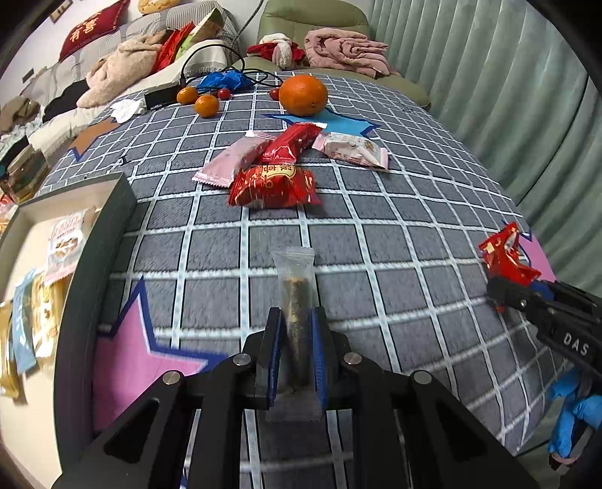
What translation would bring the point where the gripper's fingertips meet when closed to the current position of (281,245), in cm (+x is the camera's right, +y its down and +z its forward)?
(-0.9, -4.2, 2.5)

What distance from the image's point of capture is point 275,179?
0.152 meters

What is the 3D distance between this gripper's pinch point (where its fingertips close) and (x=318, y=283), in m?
0.027

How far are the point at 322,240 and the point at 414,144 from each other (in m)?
0.245

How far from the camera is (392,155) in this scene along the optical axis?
244mm

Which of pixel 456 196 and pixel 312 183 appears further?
pixel 456 196

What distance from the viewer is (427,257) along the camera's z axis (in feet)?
0.536

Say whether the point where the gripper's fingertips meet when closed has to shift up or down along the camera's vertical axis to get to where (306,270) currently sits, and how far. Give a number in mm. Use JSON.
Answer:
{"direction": "up", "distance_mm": 27}

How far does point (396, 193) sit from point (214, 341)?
19.9cm

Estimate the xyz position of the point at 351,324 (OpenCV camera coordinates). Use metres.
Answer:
(0.034, 0.040, 0.130)

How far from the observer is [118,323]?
0.111m

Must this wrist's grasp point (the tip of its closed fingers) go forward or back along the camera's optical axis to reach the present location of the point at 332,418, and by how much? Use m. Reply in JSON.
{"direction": "back", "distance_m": 0.032}

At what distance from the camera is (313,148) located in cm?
21.0

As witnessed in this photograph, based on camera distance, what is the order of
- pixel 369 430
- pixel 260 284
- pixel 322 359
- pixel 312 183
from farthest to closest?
pixel 312 183 → pixel 260 284 → pixel 322 359 → pixel 369 430

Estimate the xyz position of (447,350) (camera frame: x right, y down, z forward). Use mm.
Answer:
(104, 63, 122)

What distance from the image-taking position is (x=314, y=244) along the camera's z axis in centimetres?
15.9

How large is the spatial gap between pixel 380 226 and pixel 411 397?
0.139 m

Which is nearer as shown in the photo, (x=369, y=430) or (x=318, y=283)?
(x=369, y=430)

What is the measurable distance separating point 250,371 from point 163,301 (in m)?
0.084

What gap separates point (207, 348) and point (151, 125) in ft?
1.078

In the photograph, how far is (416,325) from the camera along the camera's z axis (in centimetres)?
13.2

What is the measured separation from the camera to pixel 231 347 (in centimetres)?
11.6

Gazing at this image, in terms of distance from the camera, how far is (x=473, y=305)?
0.143 m

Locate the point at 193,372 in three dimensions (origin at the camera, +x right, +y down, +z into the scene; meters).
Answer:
(-0.054, 0.062, 0.105)

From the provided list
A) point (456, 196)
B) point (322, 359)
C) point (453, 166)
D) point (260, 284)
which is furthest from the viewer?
point (453, 166)

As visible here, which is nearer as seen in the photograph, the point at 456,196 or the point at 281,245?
the point at 281,245

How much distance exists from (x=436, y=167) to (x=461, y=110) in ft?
2.798
